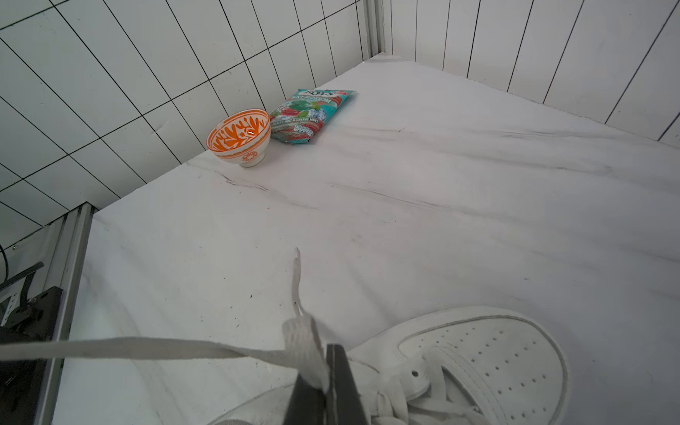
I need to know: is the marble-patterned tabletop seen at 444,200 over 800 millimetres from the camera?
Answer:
No.
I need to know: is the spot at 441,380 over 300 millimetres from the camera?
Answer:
No.
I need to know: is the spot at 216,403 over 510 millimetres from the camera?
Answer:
No.
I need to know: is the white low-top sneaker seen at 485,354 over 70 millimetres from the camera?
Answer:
Yes.
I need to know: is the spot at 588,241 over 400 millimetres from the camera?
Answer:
No.
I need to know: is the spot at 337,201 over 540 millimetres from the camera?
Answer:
No.
